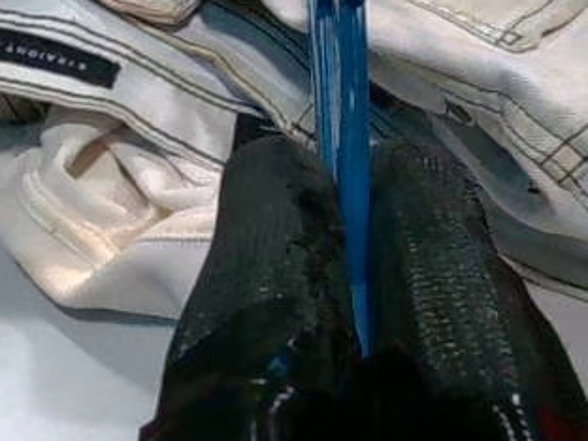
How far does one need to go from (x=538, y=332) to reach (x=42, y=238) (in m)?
0.178

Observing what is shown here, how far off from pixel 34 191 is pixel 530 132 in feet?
0.455

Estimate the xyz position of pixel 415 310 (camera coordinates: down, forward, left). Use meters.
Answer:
(0.007, 0.065, -0.010)

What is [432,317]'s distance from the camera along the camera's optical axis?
6.4 cm

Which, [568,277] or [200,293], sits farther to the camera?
[568,277]

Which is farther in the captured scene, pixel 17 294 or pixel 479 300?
pixel 17 294

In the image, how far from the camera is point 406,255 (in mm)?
70

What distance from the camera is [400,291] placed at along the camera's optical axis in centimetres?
6.8

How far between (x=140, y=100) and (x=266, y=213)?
0.168m

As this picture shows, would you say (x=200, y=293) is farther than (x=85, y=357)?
No

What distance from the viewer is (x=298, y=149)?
3.23 inches

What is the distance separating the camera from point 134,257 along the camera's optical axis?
191 mm

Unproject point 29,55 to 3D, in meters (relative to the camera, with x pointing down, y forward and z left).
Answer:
(-0.050, 0.227, 0.080)

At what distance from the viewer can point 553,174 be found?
0.191 m

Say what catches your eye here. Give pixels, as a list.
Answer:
- blue wire (342, 36)

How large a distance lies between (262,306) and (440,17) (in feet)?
0.613

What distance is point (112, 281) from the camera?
0.199 meters

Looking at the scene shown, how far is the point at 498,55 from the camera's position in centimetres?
20.3
